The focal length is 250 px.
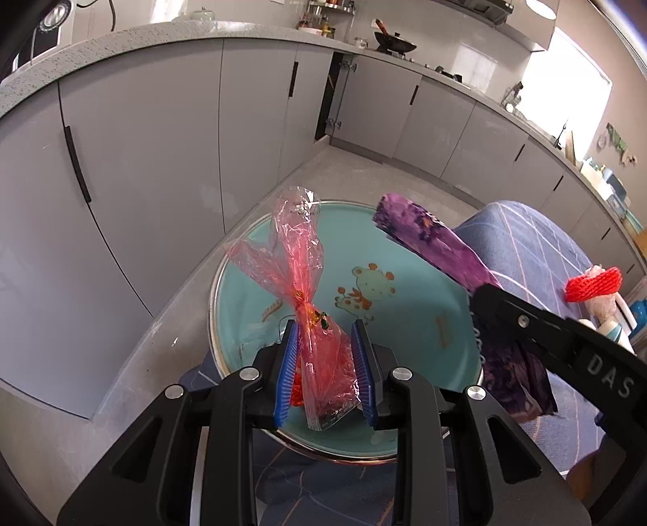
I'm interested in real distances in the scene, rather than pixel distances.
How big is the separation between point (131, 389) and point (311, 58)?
4.292ft

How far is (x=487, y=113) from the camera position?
3.585 ft

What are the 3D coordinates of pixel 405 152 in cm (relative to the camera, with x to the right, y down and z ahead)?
(56.4, -79.0, 153.6)

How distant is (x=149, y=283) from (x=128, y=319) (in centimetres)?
11.7

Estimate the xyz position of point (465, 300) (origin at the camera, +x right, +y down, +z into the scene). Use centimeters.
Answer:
(12.8, 3.0, 19.9)

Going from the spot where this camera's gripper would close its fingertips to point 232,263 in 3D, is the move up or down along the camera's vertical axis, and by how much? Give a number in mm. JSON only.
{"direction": "up", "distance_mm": 37}

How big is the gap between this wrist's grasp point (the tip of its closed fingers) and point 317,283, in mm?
28

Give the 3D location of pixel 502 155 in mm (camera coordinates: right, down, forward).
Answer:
(1197, -743, 1238)

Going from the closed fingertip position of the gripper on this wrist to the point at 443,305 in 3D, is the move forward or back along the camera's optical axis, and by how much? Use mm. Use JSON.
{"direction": "forward", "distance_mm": 91}

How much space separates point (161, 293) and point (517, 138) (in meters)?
2.016

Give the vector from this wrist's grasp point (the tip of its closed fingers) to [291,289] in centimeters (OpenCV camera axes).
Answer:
(-1.7, -2.3, 0.1)

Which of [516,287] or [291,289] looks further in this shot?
[516,287]

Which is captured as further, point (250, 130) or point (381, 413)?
point (250, 130)

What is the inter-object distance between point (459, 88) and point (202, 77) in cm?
145.9

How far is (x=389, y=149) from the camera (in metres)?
1.564

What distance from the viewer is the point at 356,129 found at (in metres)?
1.533

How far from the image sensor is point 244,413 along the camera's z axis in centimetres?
6.1

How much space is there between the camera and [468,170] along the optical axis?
143.3cm

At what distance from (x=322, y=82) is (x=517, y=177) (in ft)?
4.678

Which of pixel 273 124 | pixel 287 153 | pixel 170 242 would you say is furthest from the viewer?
pixel 287 153

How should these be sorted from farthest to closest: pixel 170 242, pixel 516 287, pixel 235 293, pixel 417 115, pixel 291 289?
pixel 417 115 → pixel 170 242 → pixel 516 287 → pixel 235 293 → pixel 291 289

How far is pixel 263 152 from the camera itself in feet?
2.752

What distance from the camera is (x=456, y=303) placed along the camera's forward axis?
0.209 meters

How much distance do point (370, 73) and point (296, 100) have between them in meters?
0.767

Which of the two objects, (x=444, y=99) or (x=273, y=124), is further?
(x=444, y=99)

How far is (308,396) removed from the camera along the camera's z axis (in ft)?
0.356

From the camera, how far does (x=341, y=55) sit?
1.168 m
